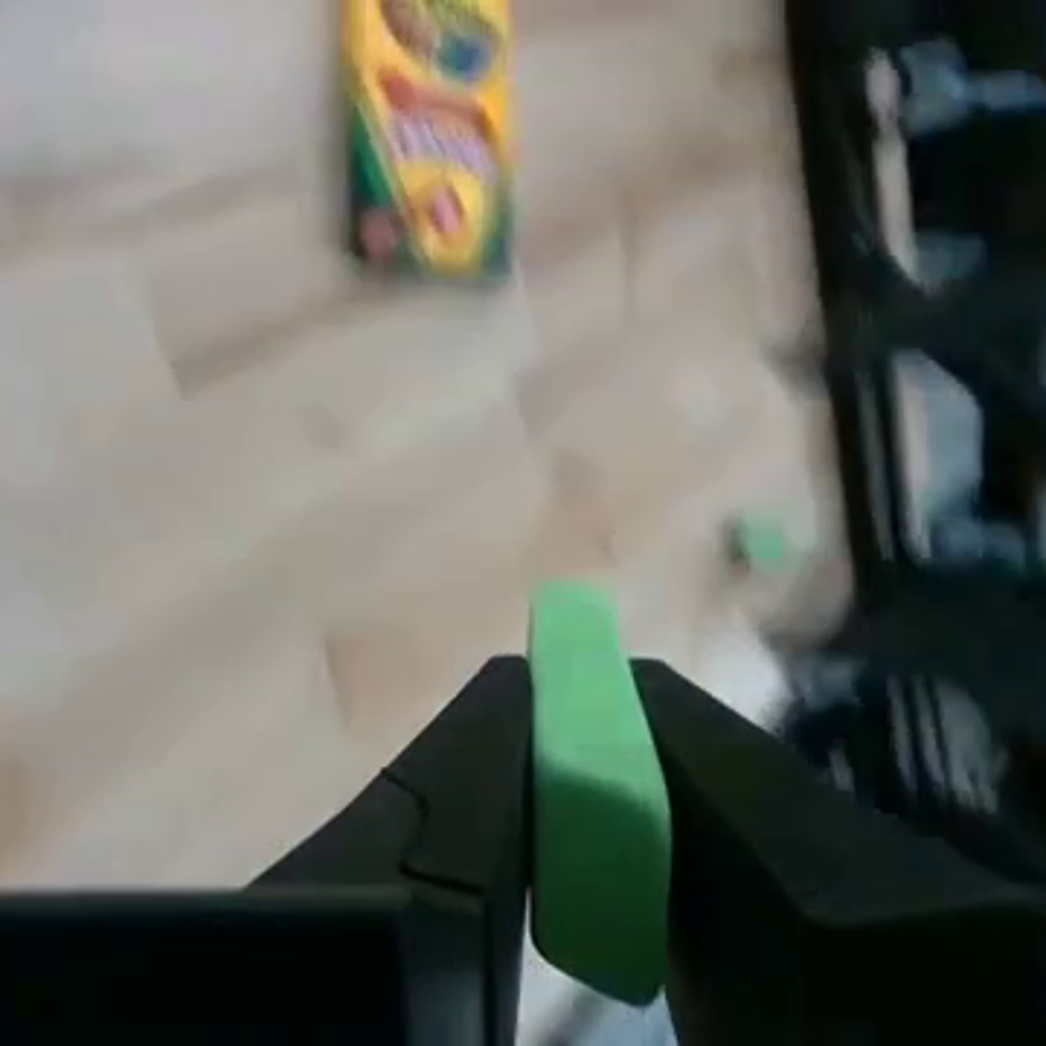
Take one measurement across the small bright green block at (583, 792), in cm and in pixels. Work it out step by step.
Physical span: about 1.1 cm
Edges: (533, 794), (666, 791)
Span in pixels = sqrt((666 - 533)^2 + (794 - 791)^2) = 133 px
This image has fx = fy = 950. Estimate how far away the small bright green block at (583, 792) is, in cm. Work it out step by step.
Distance from the camera = focal length * physical span / span in pixels = 950 * 1.1 / 133 = 7.9 cm
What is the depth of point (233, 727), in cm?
27.4
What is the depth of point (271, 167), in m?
0.270
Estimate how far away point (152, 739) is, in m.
0.255
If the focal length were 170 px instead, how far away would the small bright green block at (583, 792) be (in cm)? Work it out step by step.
Distance from the camera = focal length * physical span / span in pixels = 170 * 1.1 / 133 = 1.4 cm
